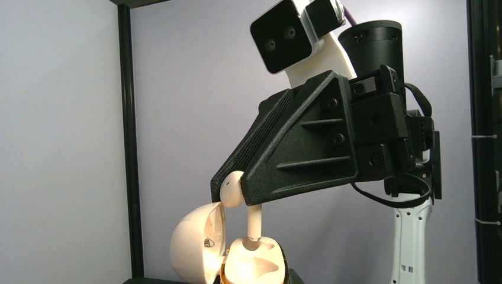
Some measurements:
[INFO] depth to the earbud at (232,189): 11.6 centimetres.
[INFO] the earbud at (232,189) tip-to-tip length: 1.6 centimetres.
